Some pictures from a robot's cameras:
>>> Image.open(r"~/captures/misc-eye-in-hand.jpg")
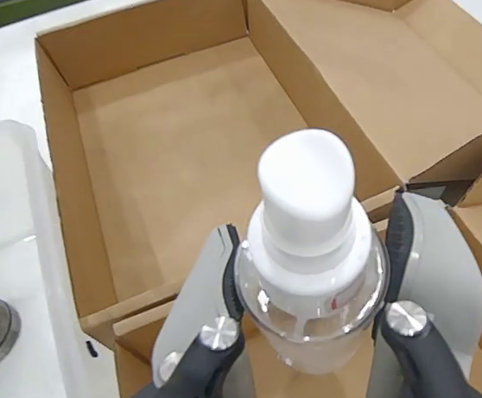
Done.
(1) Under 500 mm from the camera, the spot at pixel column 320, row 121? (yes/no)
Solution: yes
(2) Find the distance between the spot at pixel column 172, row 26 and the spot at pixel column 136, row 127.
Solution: A straight line from the spot at pixel column 172, row 26 to the spot at pixel column 136, row 127 would be 120 mm long.
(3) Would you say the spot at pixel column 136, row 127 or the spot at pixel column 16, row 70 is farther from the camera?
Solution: Checking the spot at pixel column 136, row 127 against the spot at pixel column 16, row 70, the farther from the camera turns out to be the spot at pixel column 16, row 70.
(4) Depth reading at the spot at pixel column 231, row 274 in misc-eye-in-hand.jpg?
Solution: From where the picture was taken, the spot at pixel column 231, row 274 in misc-eye-in-hand.jpg is about 108 mm away.
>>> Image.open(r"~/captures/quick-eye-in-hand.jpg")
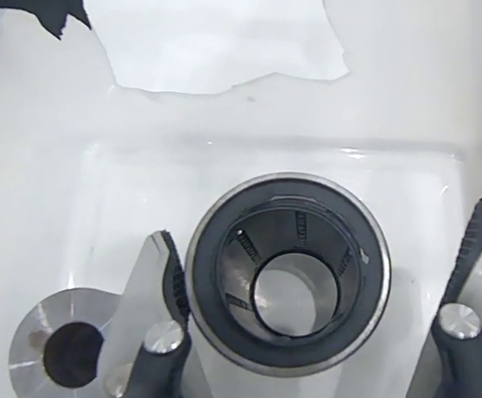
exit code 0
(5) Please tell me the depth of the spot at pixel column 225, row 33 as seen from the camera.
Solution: The spot at pixel column 225, row 33 lies at roughly 128 mm from the camera.
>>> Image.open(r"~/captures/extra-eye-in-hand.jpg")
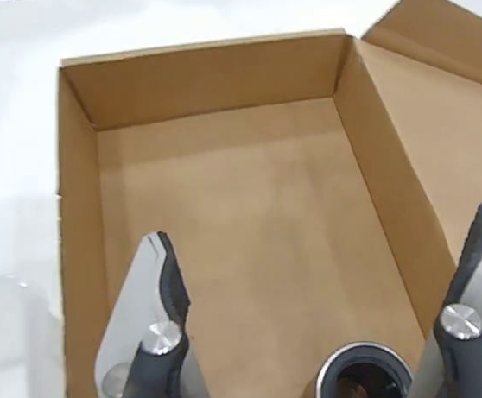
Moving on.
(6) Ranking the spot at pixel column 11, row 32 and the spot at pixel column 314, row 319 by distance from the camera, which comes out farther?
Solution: Looking at the spot at pixel column 11, row 32 and the spot at pixel column 314, row 319, the one further back is the spot at pixel column 11, row 32.
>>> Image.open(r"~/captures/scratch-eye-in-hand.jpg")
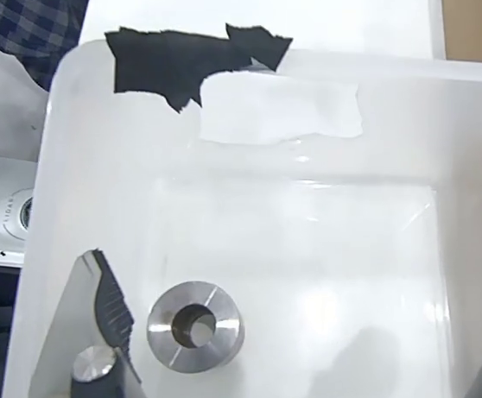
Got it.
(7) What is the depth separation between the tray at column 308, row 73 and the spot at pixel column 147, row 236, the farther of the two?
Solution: The range offset of the spot at pixel column 147, row 236 beyond the tray at column 308, row 73 is 78 mm.
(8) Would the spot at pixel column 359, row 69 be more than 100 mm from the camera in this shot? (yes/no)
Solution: yes
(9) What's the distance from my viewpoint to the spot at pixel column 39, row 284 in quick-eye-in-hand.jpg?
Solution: The estimated depth of the spot at pixel column 39, row 284 in quick-eye-in-hand.jpg from the camera is 185 mm.
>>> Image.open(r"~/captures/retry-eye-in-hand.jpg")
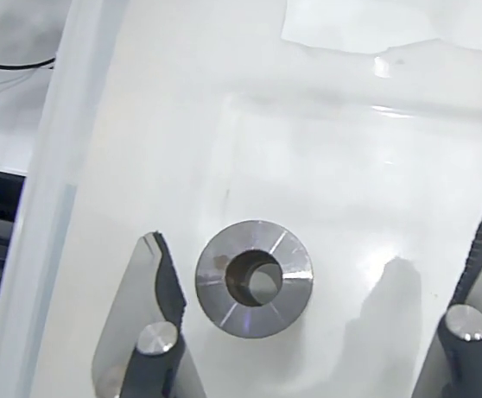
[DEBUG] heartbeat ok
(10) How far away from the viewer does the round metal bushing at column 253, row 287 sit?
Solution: The camera sees the round metal bushing at column 253, row 287 at a depth of 139 mm.
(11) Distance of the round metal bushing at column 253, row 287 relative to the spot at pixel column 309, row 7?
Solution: Taking depth into account, the spot at pixel column 309, row 7 and the round metal bushing at column 253, row 287 are 97 mm apart.
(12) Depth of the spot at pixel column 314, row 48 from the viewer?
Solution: As far as I can tell, the spot at pixel column 314, row 48 is 163 mm from the camera.
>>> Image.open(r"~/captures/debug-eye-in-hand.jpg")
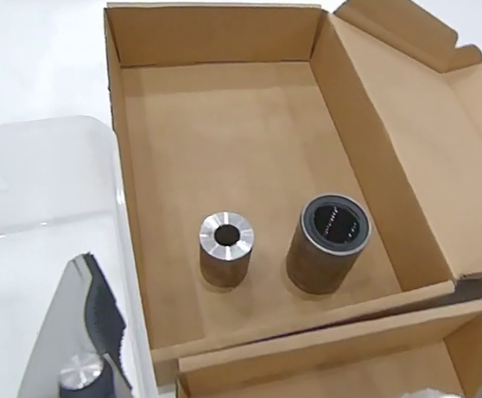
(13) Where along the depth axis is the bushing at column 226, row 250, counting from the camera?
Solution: The distance from the camera to the bushing at column 226, row 250 is 294 mm.
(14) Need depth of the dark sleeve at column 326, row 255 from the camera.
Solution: Looking through the camera, the dark sleeve at column 326, row 255 is about 278 mm away.
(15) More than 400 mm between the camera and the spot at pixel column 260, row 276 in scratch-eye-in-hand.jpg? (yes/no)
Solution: no
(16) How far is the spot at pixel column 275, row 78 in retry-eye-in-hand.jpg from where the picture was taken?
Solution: The range from the camera to the spot at pixel column 275, row 78 in retry-eye-in-hand.jpg is 189 mm.
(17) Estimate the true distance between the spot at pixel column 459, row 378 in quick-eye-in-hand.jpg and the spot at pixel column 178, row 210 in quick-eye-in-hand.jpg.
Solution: The spot at pixel column 459, row 378 in quick-eye-in-hand.jpg and the spot at pixel column 178, row 210 in quick-eye-in-hand.jpg are 139 mm apart.
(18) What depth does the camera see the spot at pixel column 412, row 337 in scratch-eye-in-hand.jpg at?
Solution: From the lens, the spot at pixel column 412, row 337 in scratch-eye-in-hand.jpg is about 212 mm away.
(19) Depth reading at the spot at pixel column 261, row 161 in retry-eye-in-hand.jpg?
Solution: The spot at pixel column 261, row 161 in retry-eye-in-hand.jpg sits 194 mm from the camera.
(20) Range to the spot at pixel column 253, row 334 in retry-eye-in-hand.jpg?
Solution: The depth at the spot at pixel column 253, row 334 in retry-eye-in-hand.jpg is 128 mm.
